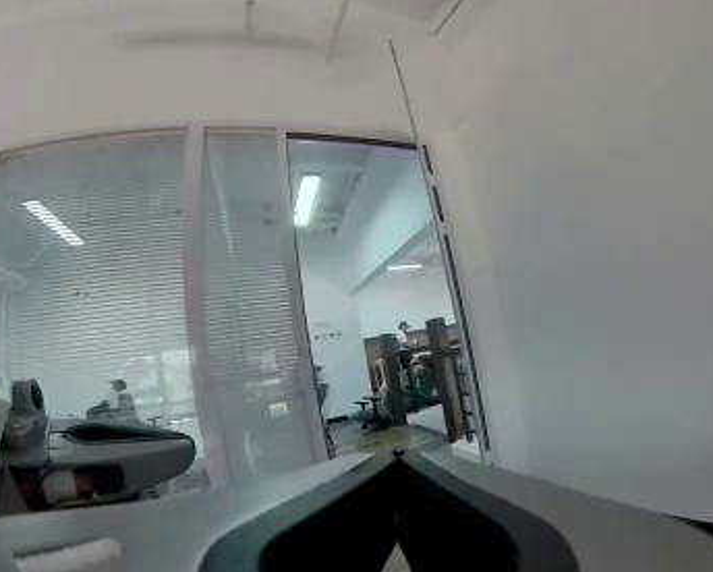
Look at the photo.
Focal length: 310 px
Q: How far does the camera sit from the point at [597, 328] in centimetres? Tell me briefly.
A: Around 107.4 cm.
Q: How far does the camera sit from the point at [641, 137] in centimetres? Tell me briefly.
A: Around 83.7 cm.
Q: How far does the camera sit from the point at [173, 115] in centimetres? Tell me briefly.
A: Around 133.1 cm.
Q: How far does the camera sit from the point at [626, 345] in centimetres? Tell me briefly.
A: Around 95.2 cm.
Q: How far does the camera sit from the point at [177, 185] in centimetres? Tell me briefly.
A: Around 127.5 cm.
